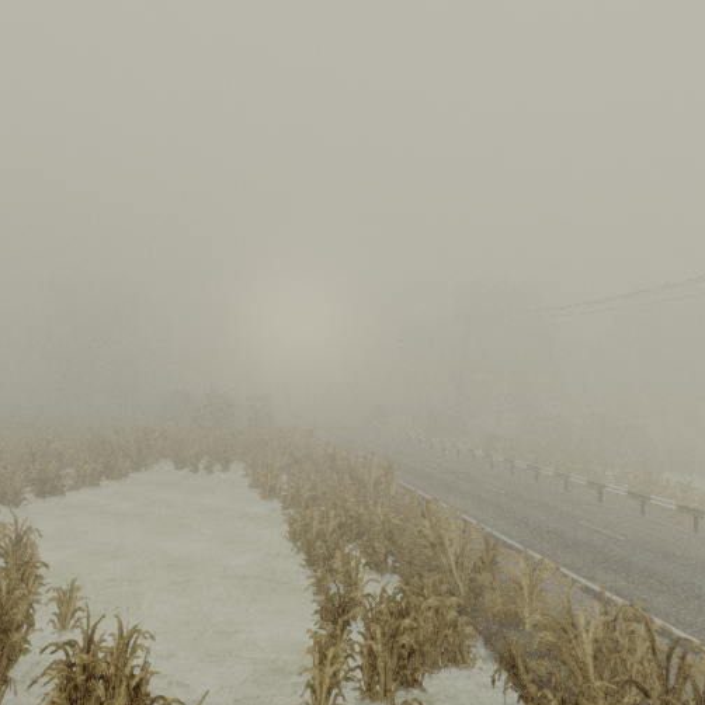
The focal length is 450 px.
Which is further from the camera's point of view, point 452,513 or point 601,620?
point 452,513

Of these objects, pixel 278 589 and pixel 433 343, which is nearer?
pixel 278 589

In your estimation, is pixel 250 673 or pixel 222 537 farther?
pixel 222 537

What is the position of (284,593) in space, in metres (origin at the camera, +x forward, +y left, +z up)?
(11.05, 1.77, -6.24)

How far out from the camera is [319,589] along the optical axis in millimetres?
9977

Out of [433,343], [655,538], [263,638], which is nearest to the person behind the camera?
[263,638]

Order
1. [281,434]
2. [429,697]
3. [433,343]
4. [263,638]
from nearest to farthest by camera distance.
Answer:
[429,697], [263,638], [281,434], [433,343]

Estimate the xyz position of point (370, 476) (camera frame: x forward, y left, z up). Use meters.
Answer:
(16.72, -0.60, -4.75)

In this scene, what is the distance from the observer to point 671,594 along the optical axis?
10.5 m

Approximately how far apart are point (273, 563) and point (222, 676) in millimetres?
5481

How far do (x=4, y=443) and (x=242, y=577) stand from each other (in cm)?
2283

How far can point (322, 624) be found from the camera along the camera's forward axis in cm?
797

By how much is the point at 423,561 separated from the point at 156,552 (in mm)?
8052

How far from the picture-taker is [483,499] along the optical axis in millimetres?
18535
